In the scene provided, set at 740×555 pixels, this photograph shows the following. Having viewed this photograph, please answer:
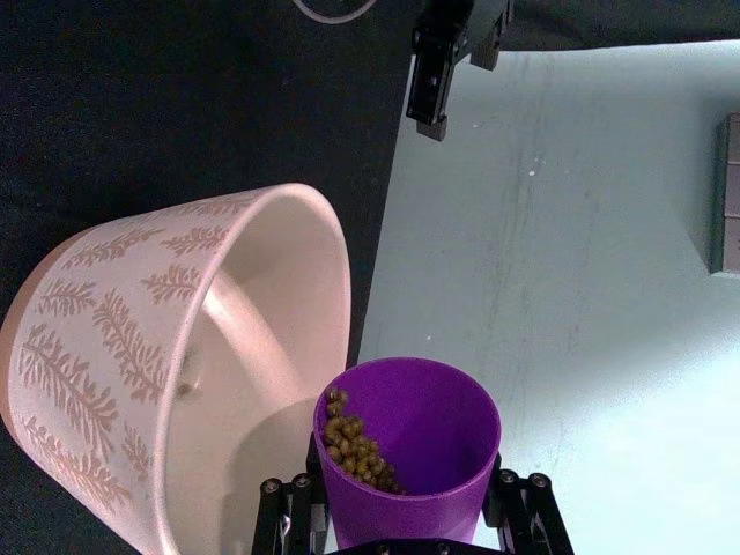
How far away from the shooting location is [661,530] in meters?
0.685

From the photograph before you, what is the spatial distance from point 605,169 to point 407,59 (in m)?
0.440

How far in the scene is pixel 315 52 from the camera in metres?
0.320

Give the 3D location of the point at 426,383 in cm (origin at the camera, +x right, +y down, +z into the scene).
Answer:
(2.0, 3.7, 16.0)

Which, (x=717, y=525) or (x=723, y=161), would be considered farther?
(x=723, y=161)

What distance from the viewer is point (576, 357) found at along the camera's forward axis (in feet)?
2.460

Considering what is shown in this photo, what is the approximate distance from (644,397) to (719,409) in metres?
0.104

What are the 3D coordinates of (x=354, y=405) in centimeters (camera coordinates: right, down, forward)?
(-0.5, 4.5, 16.0)

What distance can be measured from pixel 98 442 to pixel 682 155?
3.040ft

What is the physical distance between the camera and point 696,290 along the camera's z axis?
2.389 ft

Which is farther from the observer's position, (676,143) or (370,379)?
(676,143)

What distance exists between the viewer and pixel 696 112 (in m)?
0.776

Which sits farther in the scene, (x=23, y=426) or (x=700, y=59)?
(x=700, y=59)

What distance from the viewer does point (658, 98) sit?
79.5 cm

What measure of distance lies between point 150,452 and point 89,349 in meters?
0.034

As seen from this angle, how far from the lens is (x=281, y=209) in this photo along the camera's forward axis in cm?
16.0

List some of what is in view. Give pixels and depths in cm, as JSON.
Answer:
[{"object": "bowl", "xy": [278, 266], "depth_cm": 20.7}, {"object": "cup", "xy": [412, 444], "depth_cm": 16.5}]

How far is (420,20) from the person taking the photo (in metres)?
0.243
